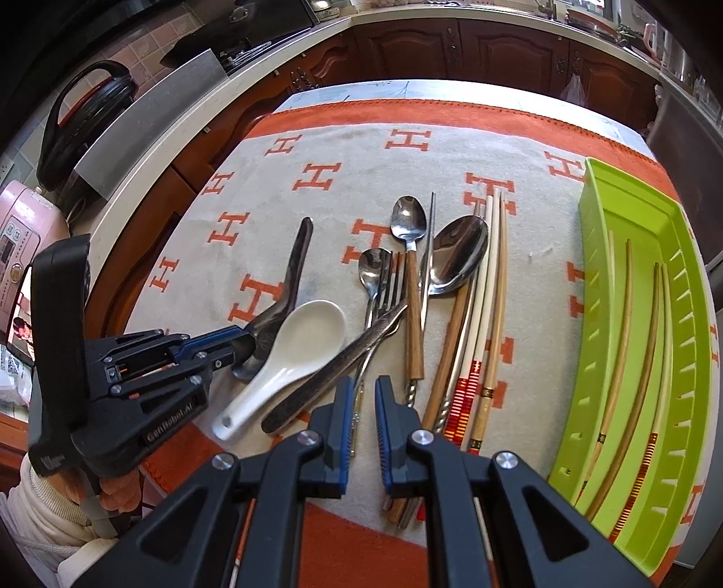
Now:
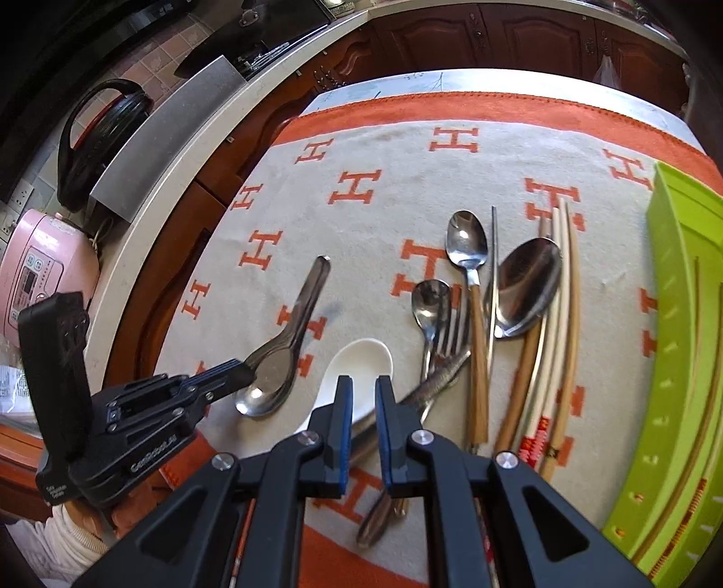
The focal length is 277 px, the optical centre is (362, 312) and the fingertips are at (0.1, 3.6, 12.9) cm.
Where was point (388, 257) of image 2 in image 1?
[341, 233]
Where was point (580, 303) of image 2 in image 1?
[507, 271]
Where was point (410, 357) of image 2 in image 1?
[356, 312]
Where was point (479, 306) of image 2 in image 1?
[415, 268]
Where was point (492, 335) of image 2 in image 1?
[426, 293]
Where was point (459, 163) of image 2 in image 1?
[410, 159]
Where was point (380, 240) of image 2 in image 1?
[335, 220]
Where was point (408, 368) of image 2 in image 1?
[354, 321]
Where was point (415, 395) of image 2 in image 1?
[360, 342]
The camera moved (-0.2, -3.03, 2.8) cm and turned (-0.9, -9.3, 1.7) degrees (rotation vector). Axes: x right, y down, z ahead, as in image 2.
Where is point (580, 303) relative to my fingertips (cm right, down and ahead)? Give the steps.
In image 1: (507, 271)
Lens distortion: too large to triangulate
Depth by eye: about 12.9 cm
Right of the camera: about 13.2 cm
Down from the camera: about -0.5 cm
From the fingertips = (right, down, depth) - fingertips = (13.2, -0.5, 12.9) - (0.1, 3.6, 12.9) = (13.1, -4.1, 0.0) cm
Would the fingertips close on that exact spot? no
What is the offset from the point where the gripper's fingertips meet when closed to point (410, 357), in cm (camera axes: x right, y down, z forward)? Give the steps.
In image 1: (356, 312)
Lens distortion: small
Without the rotation = (356, 312) rotated by (0.9, 9.3, -1.7) degrees = (401, 307)
Parallax in y = 307 - 357 = -50 px
Pixels from centre = 307 - 312 = -5 px
Depth = (focal length * move down - pixels from centre * move ahead) / parallax = (277 * (-3.03) - (-5) * 2.8) / (-50) = (-839.31 - (-14)) / (-50) = -825.31 / (-50) = 16.5 cm
Right of the camera = (x - centre x) * depth / focal length = (410 - 362) * 16.5 / 277 = 2.9 cm
Down from the camera = (y - centre y) * depth / focal length = (357 - 312) * 16.5 / 277 = 2.7 cm
From the fingertips = (right, down, depth) - fingertips = (2.9, 2.7, 16.5) - (0.1, 3.6, 12.9) = (2.8, -0.9, 3.6) cm
Would the fingertips close on that exact spot? no
